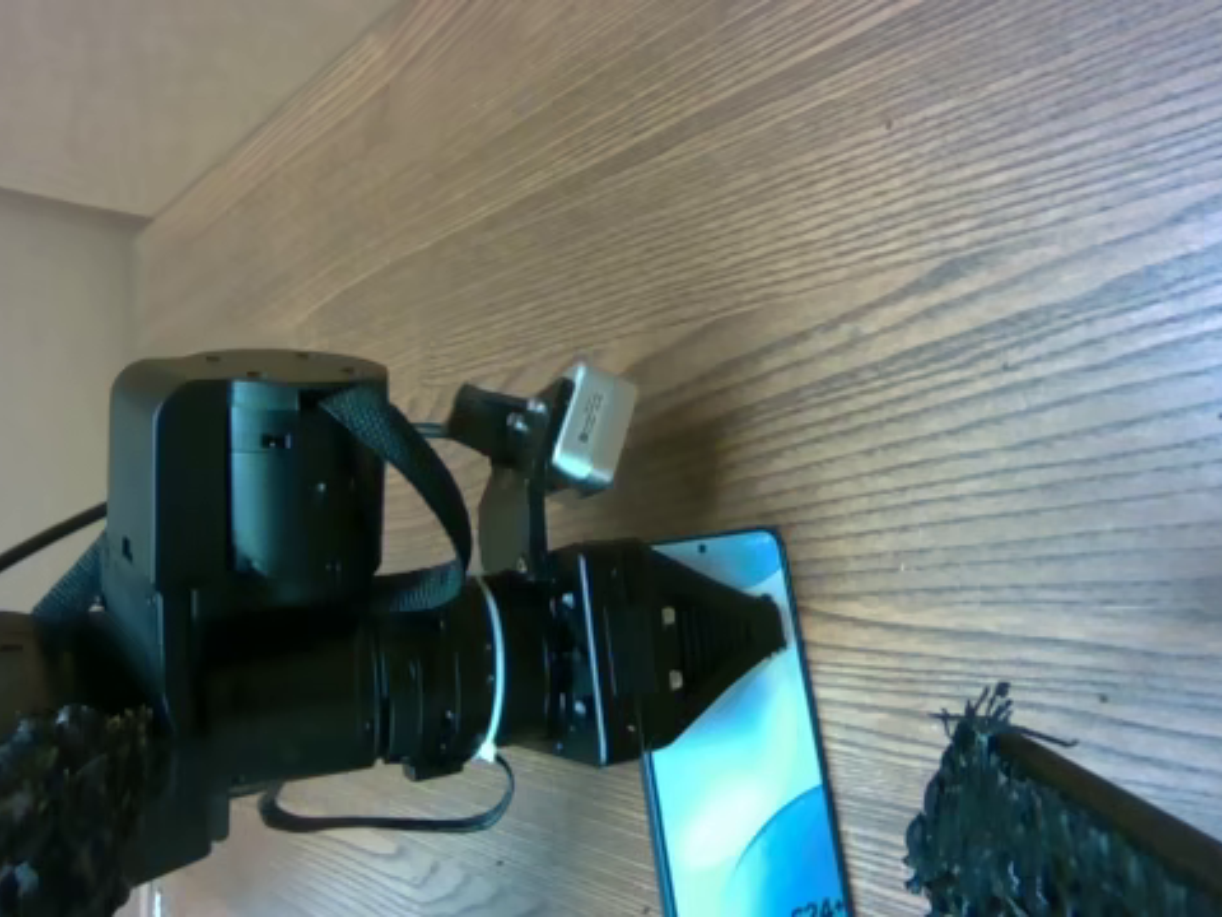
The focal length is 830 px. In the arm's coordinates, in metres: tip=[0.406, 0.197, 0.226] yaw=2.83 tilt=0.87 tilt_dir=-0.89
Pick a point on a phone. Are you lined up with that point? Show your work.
Phone: at (737, 785)
Spot straight below the gripper: (1066, 571)
Offset right in the picture ≈ -0.099 m
Offset up in the picture ≈ -0.088 m
Picture right, in the arm's axes = (cos(yaw), sin(yaw)) = (cos(2.83), sin(2.83)) = (-0.952, 0.307)
Picture up, in the arm's axes = (-sin(yaw), cos(yaw)) = (-0.307, -0.952)
Move = offset right * picture right + offset up * picture up = -0.099 * (-0.952, 0.307) + (-0.088) * (-0.307, -0.952) = (0.121, 0.053) m
Goal = tip + move = (0.406, 0.197) + (0.121, 0.053) = (0.527, 0.250) m
Distance to move = sqrt(0.121^2 + 0.053^2) = 0.132 m
Lined up (within 0.02 m)? 0.132 >= 0.02, so no
